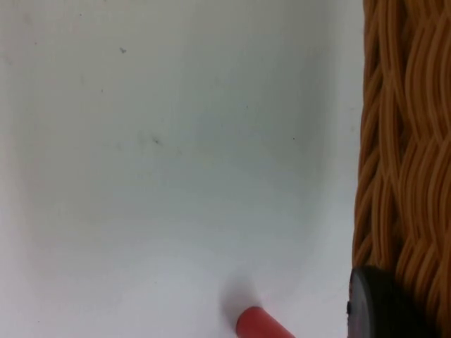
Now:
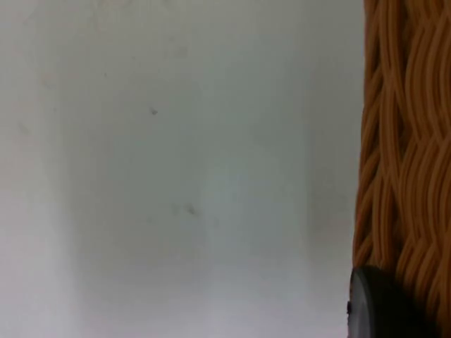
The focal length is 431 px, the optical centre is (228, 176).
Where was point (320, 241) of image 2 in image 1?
[272, 175]
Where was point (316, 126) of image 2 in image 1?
[269, 73]
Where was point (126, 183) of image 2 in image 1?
[98, 112]
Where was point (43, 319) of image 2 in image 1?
[25, 225]
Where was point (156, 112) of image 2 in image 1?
[124, 50]
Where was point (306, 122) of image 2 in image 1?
[260, 69]
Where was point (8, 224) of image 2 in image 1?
out of view
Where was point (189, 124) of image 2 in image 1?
[154, 63]
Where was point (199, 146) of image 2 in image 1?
[163, 83]
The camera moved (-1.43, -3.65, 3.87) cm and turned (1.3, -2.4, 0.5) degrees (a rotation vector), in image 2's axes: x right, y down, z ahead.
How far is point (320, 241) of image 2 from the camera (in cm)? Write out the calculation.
Match in image 1: (272, 175)
Lens distortion: small
Corrected for the turn = (272, 175) rotated by (-1.3, 2.4, -0.5) degrees = (290, 184)
Shift in y = 184 - 241 = -57 px
Pixels from centre = 184 - 176 = 8 px
Depth = (focal length * move down - pixels from centre * move ahead) / shift = (431 * (-3.65) - 8 * 3.87) / (-57) = (-1573.15 - 30.96) / (-57) = -1604.11 / (-57) = 28.1 cm
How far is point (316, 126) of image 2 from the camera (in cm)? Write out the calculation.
Match in image 1: (269, 73)
Lens distortion: small
Corrected for the turn = (269, 73) rotated by (-1.3, 2.4, -0.5) degrees = (286, 82)
Shift in y = 82 - 126 = -44 px
Pixels from centre = 82 - 176 = -94 px
Depth = (focal length * move down - pixels from centre * move ahead) / shift = (431 * (-3.65) - (-94) * 3.87) / (-44) = (-1573.15 - (-363.78)) / (-44) = -1209.37 / (-44) = 27.5 cm
